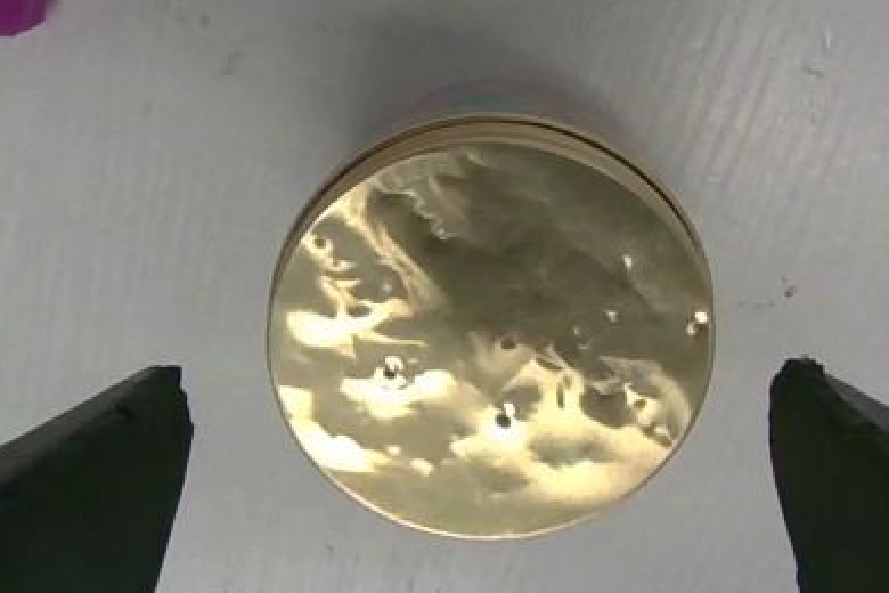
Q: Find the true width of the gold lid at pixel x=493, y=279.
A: Around 8.0 centimeters.
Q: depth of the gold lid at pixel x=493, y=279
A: Around 17.6 centimeters.
